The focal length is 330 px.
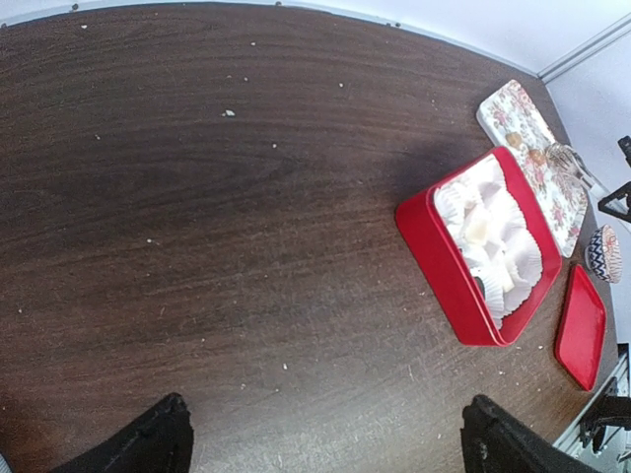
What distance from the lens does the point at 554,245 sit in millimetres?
371

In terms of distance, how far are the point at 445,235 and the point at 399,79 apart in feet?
0.772

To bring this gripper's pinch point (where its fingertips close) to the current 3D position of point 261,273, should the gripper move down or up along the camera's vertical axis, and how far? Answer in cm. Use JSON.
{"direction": "up", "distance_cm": 3.0}

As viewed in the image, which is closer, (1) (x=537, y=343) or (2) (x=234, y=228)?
(2) (x=234, y=228)

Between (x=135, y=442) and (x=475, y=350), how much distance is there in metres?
0.372

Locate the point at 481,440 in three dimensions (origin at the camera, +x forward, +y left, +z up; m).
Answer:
(0.078, -0.046, -0.057)

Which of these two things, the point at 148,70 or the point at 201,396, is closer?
the point at 201,396

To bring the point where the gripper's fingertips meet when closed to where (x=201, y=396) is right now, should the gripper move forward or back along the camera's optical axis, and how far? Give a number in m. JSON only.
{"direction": "forward", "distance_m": 0.141}

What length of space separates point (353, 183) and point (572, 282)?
431mm

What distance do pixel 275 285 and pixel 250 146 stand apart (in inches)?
5.10

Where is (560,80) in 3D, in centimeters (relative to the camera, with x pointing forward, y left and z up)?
(59.3, -57.1, 40.1)

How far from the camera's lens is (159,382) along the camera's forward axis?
223mm

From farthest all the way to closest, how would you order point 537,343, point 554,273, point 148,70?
1. point 537,343
2. point 554,273
3. point 148,70

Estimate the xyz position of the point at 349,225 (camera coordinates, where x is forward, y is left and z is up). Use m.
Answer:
(0.317, -0.025, 0.020)

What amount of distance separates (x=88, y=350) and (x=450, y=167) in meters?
0.431

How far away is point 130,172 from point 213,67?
0.461 ft

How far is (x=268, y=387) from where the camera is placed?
0.256 meters

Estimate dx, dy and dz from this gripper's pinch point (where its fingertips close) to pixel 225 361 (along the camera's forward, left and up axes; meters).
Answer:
(0.155, 0.080, -0.039)

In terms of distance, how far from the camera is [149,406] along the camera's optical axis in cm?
21.6

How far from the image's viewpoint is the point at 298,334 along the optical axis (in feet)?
0.904

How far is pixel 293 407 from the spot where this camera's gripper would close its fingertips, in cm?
18.9

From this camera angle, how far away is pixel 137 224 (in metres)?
0.242

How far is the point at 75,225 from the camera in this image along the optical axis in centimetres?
22.0

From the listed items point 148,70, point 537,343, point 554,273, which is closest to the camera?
point 148,70

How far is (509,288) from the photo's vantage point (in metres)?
0.359

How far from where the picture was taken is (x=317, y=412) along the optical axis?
0.267 metres

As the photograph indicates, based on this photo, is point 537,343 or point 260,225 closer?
point 260,225
